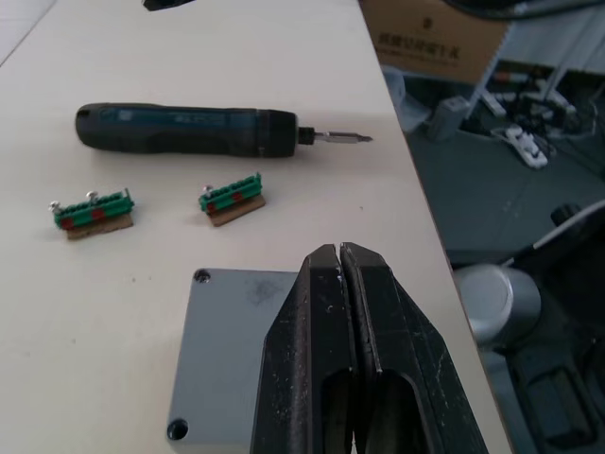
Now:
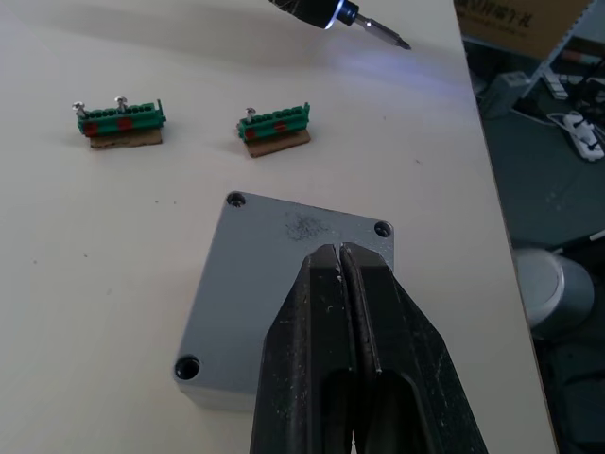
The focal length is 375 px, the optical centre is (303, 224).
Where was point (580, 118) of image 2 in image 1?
[520, 130]
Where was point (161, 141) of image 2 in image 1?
[132, 224]
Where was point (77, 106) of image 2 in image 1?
[53, 205]
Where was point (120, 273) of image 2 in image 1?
[107, 352]
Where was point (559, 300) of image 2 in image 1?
[511, 308]
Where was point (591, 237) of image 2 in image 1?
[534, 246]
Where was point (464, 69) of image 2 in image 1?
[394, 118]
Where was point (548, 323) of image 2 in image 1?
[505, 331]
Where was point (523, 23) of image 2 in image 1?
[453, 55]
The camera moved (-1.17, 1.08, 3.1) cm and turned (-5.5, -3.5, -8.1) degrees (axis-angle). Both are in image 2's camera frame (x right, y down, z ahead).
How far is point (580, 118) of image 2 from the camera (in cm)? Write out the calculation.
Match in image 1: (520, 130)
Lens distortion: small
Corrected for the turn = (520, 130) rotated by (5.5, 3.5, 8.1) degrees = (573, 122)
Parallax in x = 573 - 580 = -7 px, too small to triangulate
Estimated depth ~ 150.9 cm
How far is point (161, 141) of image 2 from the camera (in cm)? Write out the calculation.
Match in image 1: (132, 224)
Lens distortion: small
Corrected for the turn = (132, 224) rotated by (5.5, 3.5, 8.1) degrees = (162, 166)
Parallax in y = 166 - 141 = 25 px
Pixels from centre = 166 - 224 = -58 px
Depth = (focal length * move down - pixels from centre * move ahead) / parallax = (375 * 1.08 - (-58) * 3.1) / 25 = (405 - (-179.8)) / 25 = 584.8 / 25 = 23.4 cm
